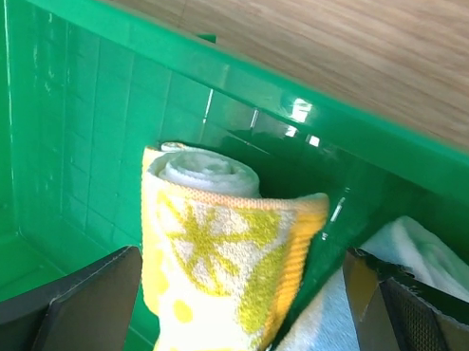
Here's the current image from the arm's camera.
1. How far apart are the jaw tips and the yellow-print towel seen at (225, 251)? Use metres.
about 0.008 metres
